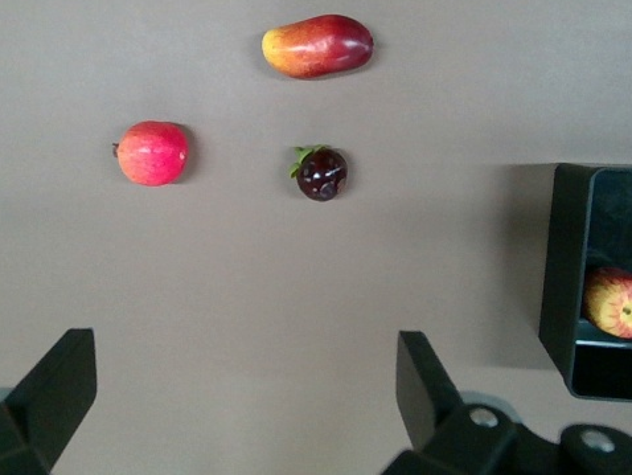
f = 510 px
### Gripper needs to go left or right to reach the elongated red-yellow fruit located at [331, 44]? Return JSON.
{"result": "right"}

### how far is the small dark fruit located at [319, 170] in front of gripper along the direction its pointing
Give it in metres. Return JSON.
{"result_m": 0.413}

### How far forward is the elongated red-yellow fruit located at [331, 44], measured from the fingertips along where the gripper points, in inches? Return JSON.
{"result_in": 15.6}

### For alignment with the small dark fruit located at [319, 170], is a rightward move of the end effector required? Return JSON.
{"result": true}

